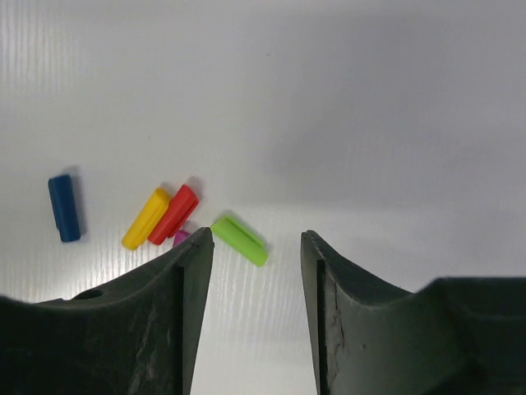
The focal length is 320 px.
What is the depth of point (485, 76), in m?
0.207
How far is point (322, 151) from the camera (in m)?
0.208
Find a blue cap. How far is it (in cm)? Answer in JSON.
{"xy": [61, 185], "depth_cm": 19.2}
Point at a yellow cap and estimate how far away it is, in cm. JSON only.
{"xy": [156, 206], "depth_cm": 19.7}
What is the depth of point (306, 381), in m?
0.235
